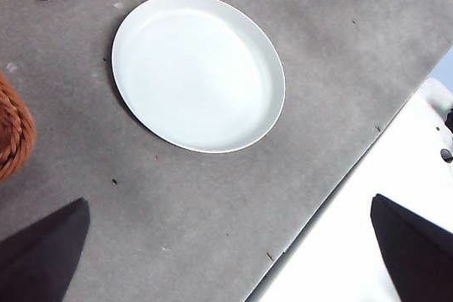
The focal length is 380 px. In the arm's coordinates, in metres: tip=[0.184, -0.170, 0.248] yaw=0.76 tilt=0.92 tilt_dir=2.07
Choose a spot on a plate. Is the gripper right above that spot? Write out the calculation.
Plate: pixel (199, 72)
Going straight down, the gripper lands at: (145, 283)
Offset right in the picture ≈ 0.034 m
Offset up in the picture ≈ 0.207 m
Picture right, in the arm's axes = (cos(yaw), sin(yaw)) = (cos(0.76), sin(0.76)) = (0.725, 0.689)
Picture up, in the arm's axes = (-sin(yaw), cos(yaw)) = (-0.689, 0.725)
Move = offset right × picture right + offset up × picture up = 0.034 × (0.725, 0.689) + 0.207 × (-0.689, 0.725) = (-0.118, 0.174) m
New position = tip + move = (0.184, -0.170) + (-0.118, 0.174) = (0.066, 0.004) m
Distance to move = √((-0.118)² + 0.174²) = 0.210 m
Lined up (within 0.02 m)? 0.210 ≥ 0.02, so no
